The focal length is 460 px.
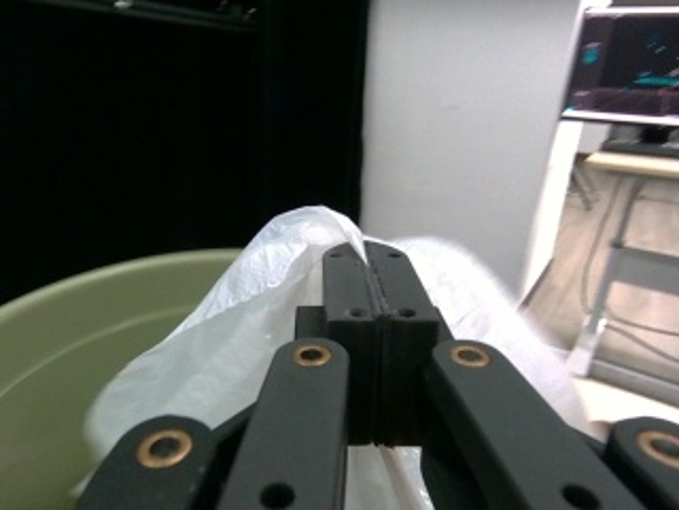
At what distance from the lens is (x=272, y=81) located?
1497 millimetres

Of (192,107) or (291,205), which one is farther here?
(291,205)

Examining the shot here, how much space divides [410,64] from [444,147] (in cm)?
33.8

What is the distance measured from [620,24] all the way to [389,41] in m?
0.76

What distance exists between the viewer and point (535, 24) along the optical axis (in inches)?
60.48

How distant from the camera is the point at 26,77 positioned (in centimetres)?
97.8

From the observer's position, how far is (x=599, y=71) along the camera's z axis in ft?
5.05

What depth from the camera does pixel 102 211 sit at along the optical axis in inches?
48.54

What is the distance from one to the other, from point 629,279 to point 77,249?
71.98 inches

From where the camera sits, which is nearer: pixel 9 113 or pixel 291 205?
pixel 9 113

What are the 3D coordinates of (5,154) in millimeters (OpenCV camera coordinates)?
(-749, -226, 997)

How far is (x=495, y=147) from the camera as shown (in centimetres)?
171.0

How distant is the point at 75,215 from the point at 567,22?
62.77 inches

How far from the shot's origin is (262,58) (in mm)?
1442

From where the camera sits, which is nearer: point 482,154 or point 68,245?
point 68,245

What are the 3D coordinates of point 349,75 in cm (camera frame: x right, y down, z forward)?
(3.3, -64.1, 164.9)

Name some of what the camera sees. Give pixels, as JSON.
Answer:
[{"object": "bag", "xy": [245, 319]}]

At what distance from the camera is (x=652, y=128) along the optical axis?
1537 mm
